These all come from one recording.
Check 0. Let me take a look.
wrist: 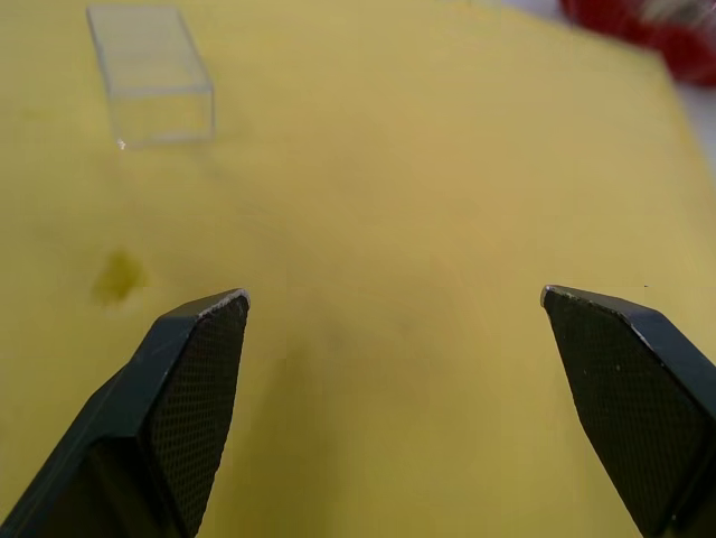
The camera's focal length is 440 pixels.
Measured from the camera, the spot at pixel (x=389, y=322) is 13.0 cm away.
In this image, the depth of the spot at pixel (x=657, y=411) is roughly 6.5 cm.
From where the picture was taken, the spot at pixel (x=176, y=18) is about 20.1 cm away.
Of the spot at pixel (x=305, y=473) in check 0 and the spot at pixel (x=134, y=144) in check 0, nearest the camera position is the spot at pixel (x=305, y=473) in check 0.
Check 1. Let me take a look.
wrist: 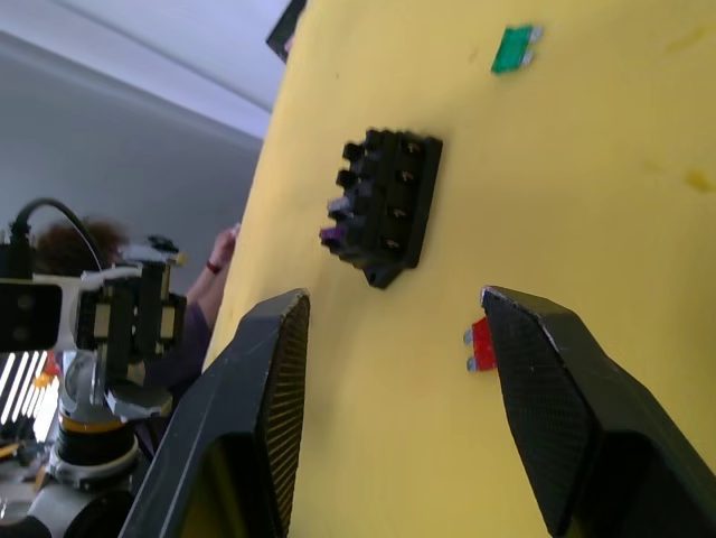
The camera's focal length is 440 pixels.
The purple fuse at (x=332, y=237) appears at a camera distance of 21.1 cm.
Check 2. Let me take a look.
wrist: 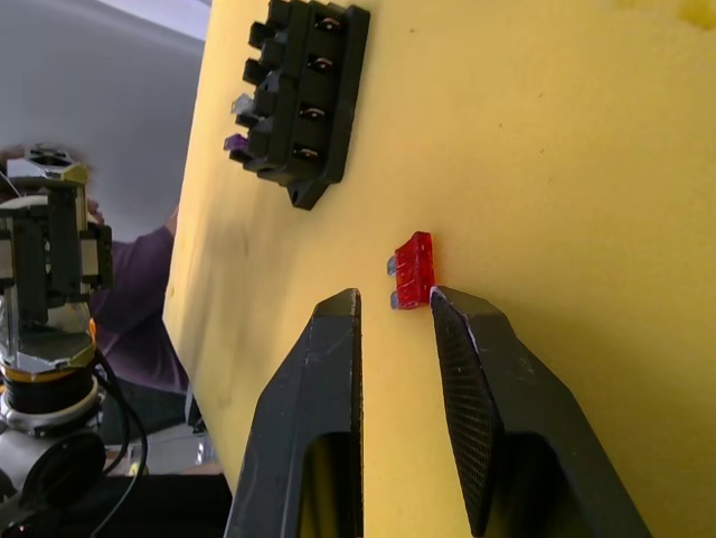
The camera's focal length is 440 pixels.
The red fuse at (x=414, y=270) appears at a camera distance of 11.2 cm.
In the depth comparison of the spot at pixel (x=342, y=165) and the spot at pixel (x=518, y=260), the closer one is the spot at pixel (x=518, y=260).
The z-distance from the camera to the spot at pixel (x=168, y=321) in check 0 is 7.3 cm.
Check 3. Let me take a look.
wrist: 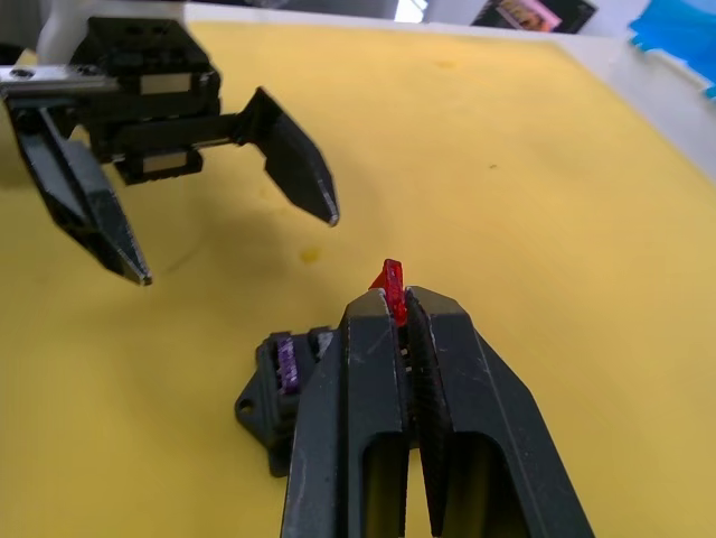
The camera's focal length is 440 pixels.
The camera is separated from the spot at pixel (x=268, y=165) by 20.2 cm.
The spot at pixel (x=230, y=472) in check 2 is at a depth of 23.6 cm.
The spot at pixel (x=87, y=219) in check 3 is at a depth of 14.2 cm.
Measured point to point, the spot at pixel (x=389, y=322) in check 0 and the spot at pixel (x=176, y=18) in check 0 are 17.6 cm apart.
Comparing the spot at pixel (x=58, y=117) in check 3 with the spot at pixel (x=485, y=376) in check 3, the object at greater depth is the spot at pixel (x=58, y=117) in check 3.
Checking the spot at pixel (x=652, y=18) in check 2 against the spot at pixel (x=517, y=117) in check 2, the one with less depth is the spot at pixel (x=652, y=18) in check 2.
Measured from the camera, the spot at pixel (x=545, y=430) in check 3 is 6.2 cm away.
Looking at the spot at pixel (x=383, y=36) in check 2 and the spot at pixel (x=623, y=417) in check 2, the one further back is the spot at pixel (x=383, y=36) in check 2.
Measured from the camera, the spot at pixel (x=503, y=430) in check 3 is 6.0 cm away.
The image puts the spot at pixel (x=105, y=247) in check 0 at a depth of 12.4 cm.
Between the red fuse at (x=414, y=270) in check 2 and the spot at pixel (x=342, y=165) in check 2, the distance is 6.4 cm.
